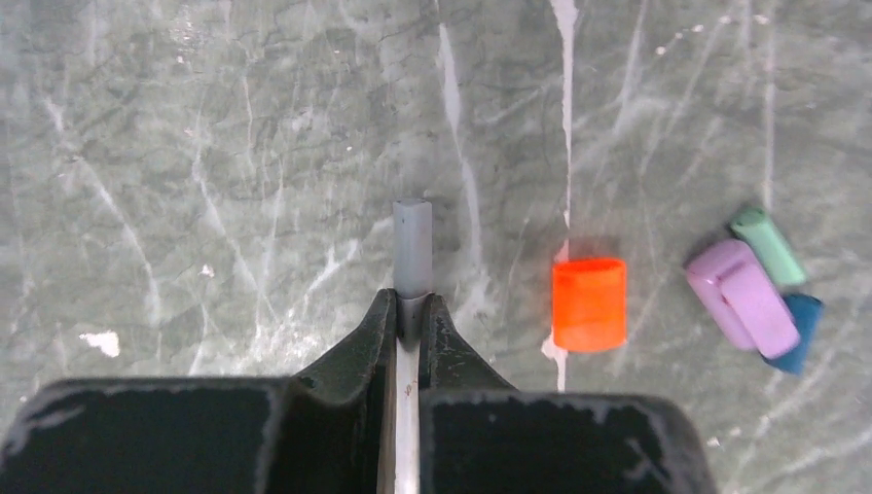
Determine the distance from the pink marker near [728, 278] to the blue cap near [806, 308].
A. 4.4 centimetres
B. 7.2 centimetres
A.
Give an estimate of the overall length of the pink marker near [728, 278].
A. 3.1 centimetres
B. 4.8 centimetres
B.
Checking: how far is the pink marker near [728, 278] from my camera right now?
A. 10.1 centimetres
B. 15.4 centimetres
B.
